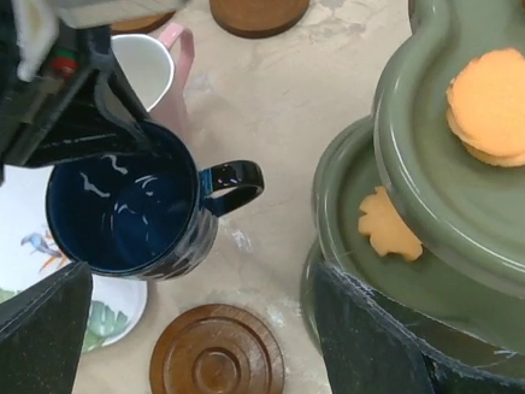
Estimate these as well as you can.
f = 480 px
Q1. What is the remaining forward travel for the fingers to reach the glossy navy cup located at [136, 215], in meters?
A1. 0.113 m.

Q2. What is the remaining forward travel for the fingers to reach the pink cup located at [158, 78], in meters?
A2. 0.259 m.

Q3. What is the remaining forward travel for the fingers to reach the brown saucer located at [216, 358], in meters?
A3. 0.076 m.

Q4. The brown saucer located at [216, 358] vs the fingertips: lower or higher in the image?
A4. Lower.

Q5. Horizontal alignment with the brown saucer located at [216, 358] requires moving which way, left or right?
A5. Right.

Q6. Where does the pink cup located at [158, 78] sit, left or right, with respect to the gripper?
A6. Left.

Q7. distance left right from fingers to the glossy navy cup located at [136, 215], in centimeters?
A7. 4.1 cm left.

